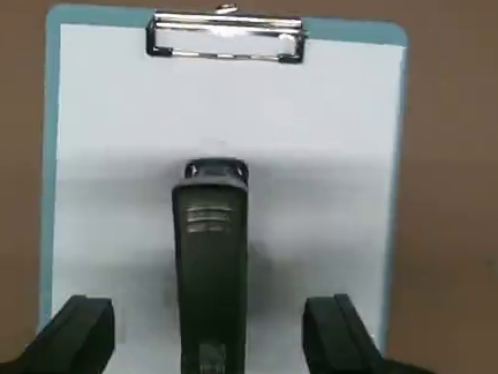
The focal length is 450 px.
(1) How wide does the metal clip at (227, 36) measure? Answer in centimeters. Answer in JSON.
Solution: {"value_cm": 3.2}
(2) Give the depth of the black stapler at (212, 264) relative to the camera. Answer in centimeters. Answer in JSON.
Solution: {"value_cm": 20.7}
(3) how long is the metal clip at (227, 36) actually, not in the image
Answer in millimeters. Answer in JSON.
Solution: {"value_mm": 96}
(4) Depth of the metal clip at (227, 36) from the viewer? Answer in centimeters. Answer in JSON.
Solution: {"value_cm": 27.1}
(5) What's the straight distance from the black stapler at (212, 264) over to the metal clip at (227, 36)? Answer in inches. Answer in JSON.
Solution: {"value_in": 5.5}
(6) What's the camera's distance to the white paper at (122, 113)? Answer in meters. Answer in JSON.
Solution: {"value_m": 0.275}
